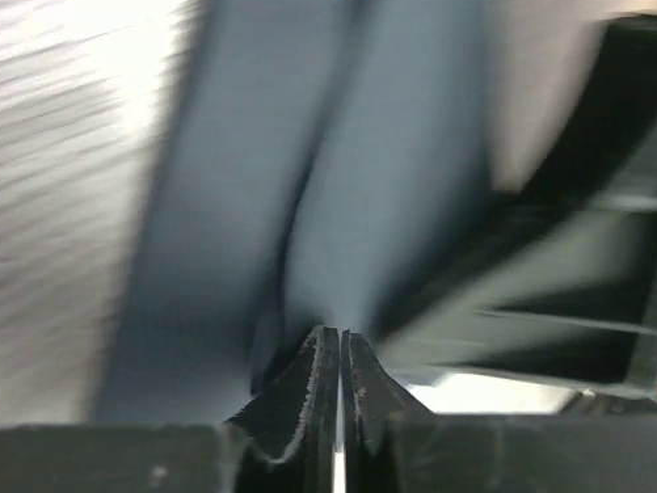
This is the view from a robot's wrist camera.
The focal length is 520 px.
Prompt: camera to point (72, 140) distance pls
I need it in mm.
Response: 92

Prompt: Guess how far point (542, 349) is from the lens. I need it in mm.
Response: 157

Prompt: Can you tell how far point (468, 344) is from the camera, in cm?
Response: 15.7

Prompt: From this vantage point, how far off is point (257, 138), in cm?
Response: 11.6

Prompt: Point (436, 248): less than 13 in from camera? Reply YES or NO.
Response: YES

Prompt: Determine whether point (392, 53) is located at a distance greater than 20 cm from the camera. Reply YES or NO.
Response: NO

